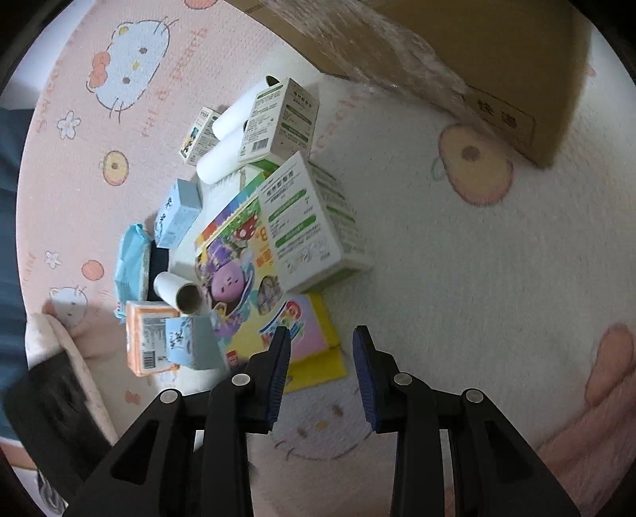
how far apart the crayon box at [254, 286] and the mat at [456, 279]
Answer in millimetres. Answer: Looks like 143 millimetres.
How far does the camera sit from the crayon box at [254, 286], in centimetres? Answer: Approximately 18.4 centimetres.
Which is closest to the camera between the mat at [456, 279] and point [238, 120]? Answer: Should be the mat at [456, 279].
